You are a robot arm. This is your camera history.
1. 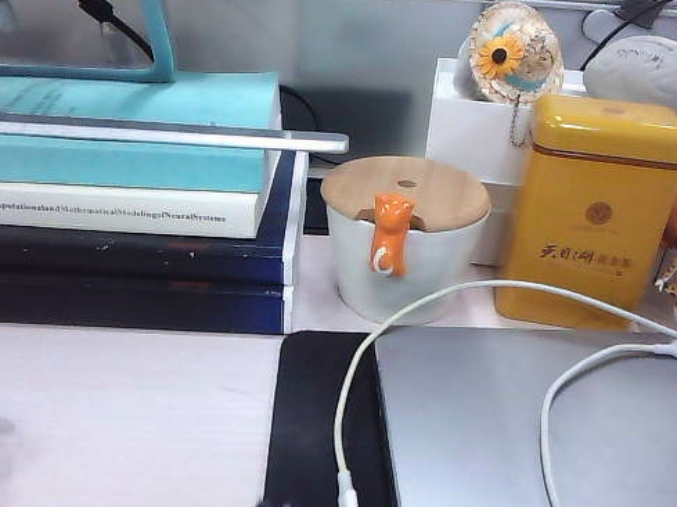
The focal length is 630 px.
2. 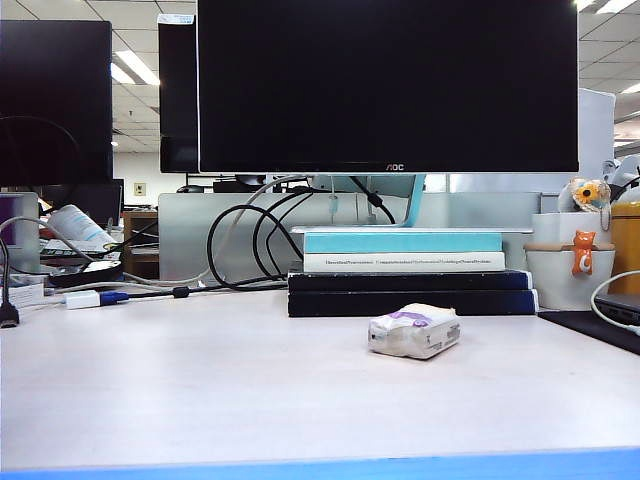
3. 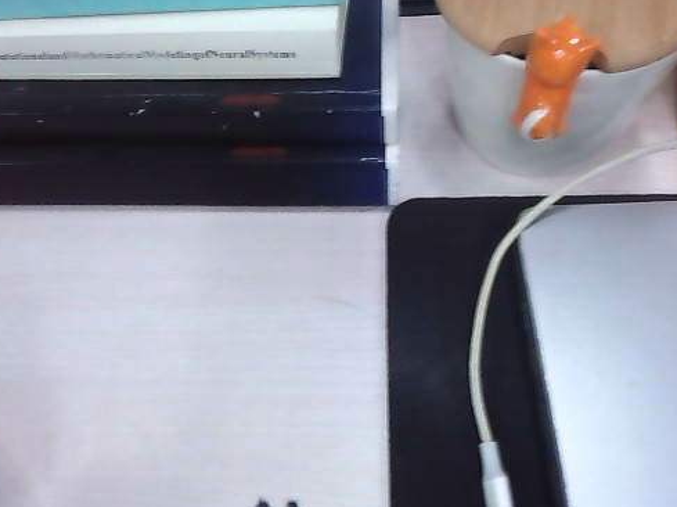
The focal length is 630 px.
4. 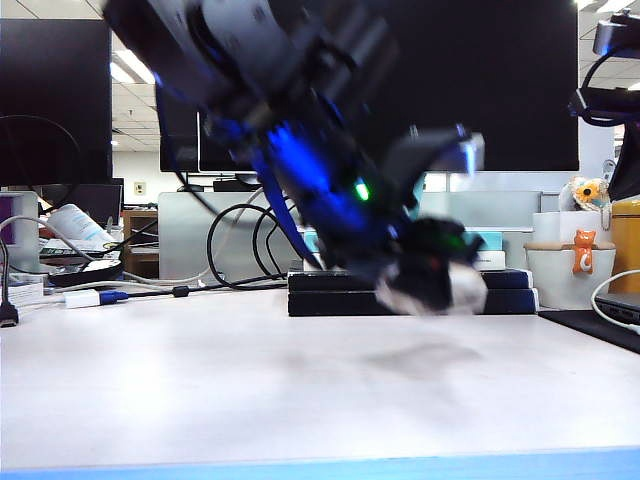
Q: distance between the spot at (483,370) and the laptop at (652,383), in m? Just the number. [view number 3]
0.058

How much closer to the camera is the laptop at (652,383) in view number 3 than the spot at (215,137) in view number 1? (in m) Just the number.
0.166

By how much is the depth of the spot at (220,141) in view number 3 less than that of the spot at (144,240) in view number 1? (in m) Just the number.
0.097

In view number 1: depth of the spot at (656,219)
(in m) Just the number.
0.363

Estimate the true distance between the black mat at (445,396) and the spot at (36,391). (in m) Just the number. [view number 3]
0.162

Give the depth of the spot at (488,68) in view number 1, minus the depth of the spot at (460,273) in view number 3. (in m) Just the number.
0.143

